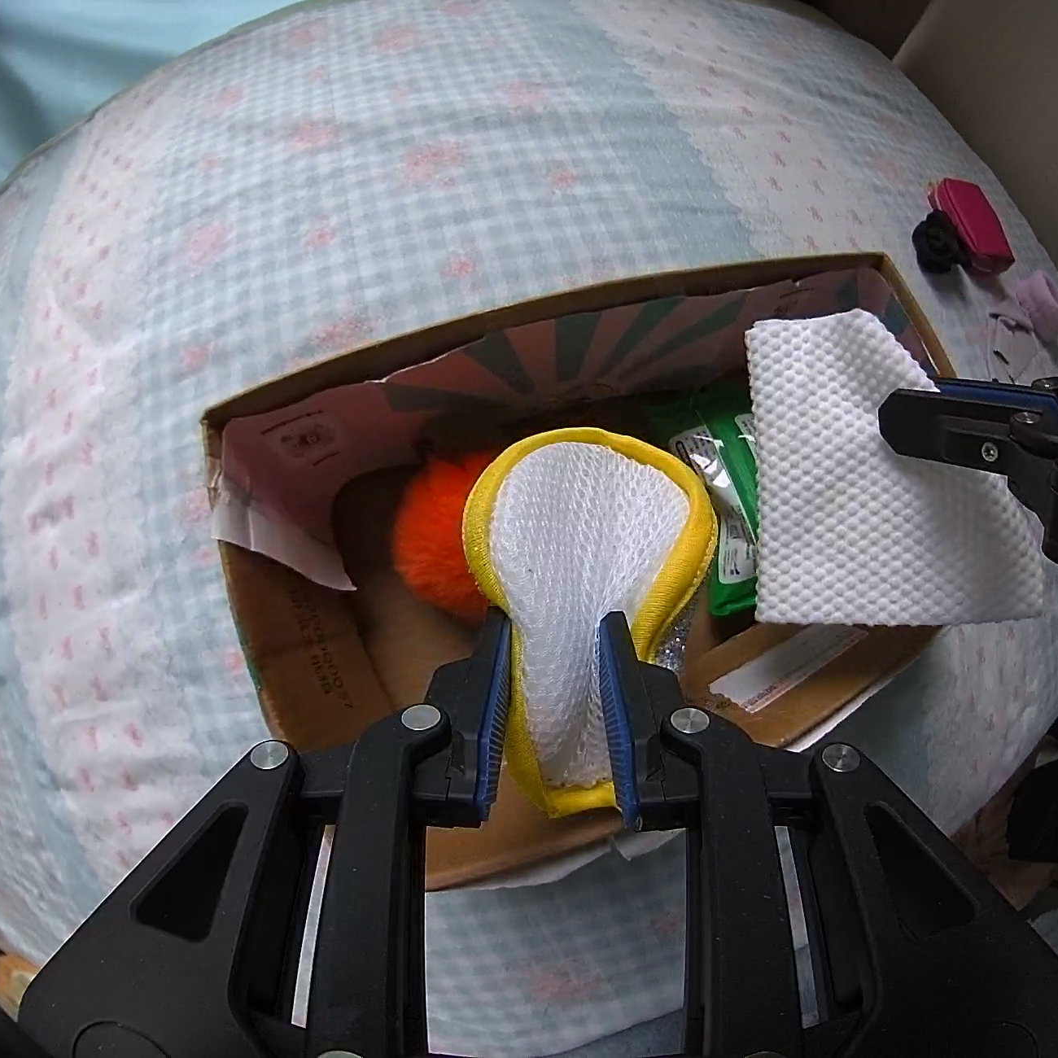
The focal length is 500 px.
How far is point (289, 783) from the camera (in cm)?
6.0
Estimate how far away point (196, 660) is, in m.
0.214
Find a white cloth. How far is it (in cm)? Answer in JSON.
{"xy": [870, 534], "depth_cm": 13.0}
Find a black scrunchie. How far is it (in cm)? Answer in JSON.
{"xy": [937, 244], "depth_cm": 29.2}
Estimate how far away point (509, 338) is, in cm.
17.4
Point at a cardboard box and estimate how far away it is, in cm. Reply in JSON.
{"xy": [309, 453], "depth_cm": 18.9}
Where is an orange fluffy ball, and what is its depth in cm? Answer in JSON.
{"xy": [426, 523], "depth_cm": 18.3}
